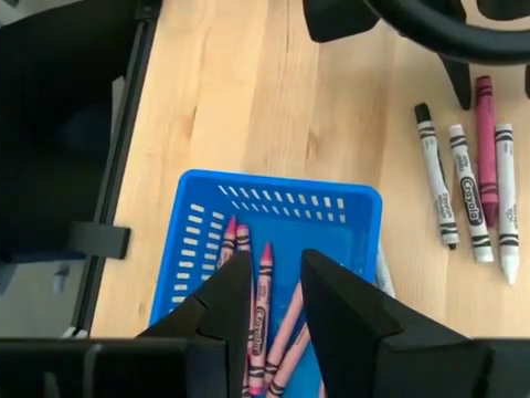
- To slide the pinkish-red crayon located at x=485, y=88 toward the centre of the photo, which side of it should you push on, left or right?
= right
- After a quarter turn to the left, which edge would the pinkish-red crayon be closer to, the top or bottom?
= top
